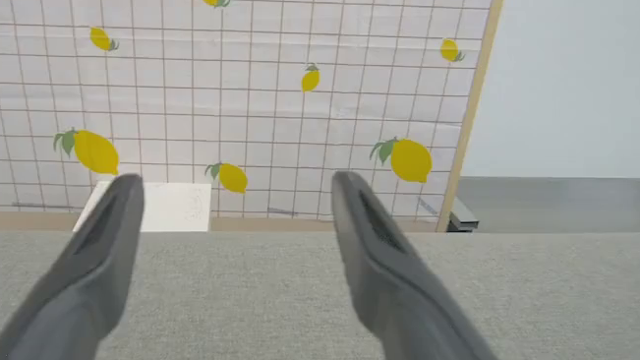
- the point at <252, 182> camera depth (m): 0.90
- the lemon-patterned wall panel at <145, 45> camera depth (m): 0.75
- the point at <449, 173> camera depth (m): 0.97
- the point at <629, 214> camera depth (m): 1.24
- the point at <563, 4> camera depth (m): 1.06
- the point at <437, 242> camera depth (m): 0.43
